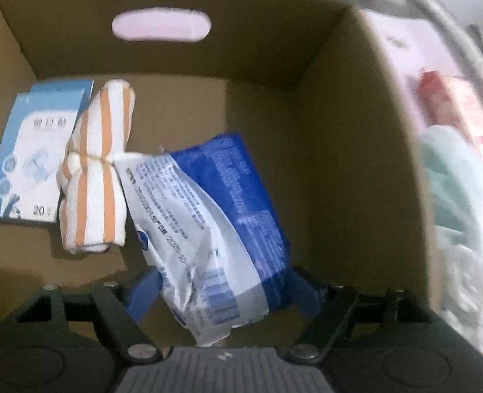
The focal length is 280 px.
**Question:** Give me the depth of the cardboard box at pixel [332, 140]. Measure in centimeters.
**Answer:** I'd estimate 19.4 centimeters.

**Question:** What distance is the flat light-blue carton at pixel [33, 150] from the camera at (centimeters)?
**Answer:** 16.1 centimeters from the camera.

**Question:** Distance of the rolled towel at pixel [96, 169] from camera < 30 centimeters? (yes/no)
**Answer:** Yes.

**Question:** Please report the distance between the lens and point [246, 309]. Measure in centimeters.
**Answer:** I'd estimate 13.0 centimeters.

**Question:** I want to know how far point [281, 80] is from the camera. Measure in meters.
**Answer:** The depth is 0.246 meters.

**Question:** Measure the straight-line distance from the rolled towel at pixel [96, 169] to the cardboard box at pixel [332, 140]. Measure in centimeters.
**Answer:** Approximately 16.3 centimeters.

